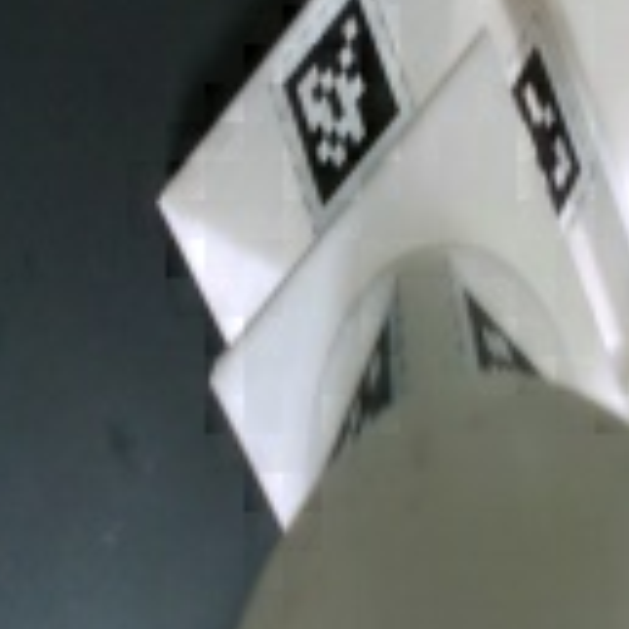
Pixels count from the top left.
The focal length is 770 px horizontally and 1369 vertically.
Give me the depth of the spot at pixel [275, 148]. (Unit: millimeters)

around 172 mm

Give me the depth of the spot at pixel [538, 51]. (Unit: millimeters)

around 166 mm

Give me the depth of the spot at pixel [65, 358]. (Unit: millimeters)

around 200 mm

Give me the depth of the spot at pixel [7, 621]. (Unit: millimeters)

around 214 mm

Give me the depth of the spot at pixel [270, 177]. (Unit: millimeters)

around 171 mm

